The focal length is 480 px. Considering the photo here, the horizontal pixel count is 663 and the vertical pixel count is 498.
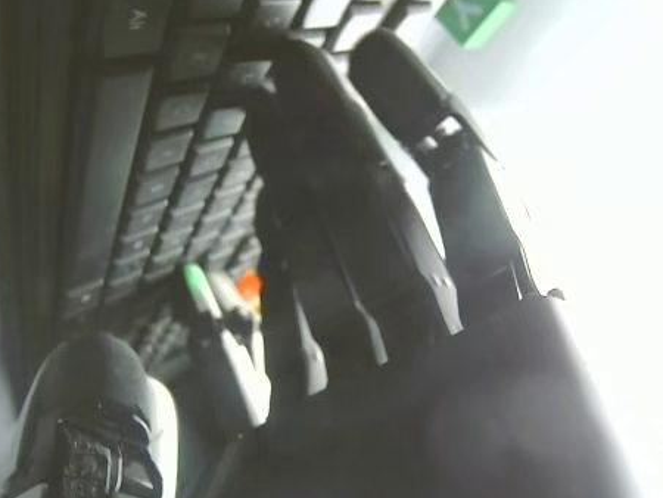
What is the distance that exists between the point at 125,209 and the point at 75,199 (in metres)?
0.026

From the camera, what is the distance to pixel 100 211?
0.164 meters

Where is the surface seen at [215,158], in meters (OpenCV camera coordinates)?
(-0.042, -0.033, 0.182)

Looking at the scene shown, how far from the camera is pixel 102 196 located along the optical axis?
158 millimetres

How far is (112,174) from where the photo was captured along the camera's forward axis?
0.151 metres

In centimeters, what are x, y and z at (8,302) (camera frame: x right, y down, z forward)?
(-14.1, 2.3, 20.8)

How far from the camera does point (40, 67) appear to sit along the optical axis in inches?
4.31

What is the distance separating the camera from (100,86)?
0.393ft

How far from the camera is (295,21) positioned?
0.479 feet

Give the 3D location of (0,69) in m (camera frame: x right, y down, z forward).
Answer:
(-0.078, -0.042, 0.118)

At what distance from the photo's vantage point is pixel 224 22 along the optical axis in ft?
0.424

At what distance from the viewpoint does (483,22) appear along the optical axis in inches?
11.88

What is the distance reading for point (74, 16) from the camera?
0.105 metres
